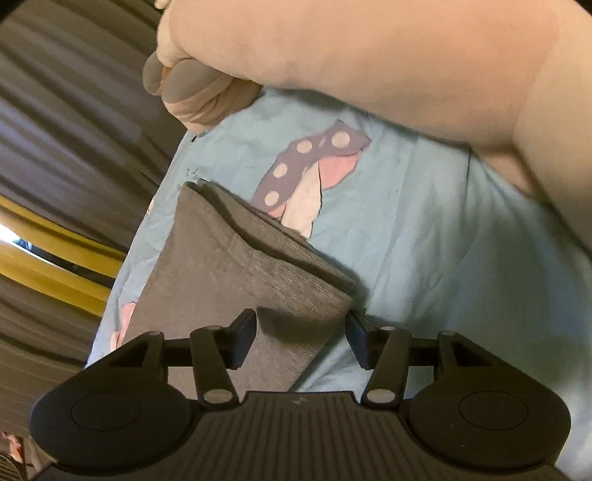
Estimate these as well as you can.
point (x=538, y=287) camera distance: 9.7 centimetres
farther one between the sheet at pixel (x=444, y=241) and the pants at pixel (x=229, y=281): The pants
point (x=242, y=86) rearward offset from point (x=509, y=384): 29.7 centimetres
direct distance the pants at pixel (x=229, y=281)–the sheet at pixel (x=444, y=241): 14.2 centimetres
